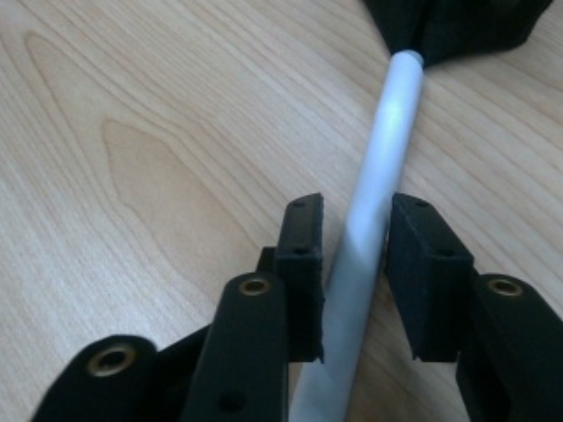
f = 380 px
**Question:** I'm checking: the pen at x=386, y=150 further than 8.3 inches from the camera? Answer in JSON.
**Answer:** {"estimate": false}

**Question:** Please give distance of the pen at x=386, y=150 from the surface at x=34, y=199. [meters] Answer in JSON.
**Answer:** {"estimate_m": 0.112}

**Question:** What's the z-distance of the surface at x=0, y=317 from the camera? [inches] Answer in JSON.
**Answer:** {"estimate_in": 4.5}

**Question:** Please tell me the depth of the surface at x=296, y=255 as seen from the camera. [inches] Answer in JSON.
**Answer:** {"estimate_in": 2.8}

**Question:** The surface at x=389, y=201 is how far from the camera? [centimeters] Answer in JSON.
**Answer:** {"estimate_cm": 9.7}

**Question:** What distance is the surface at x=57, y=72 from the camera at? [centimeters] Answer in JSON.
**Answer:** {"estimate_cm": 15.2}

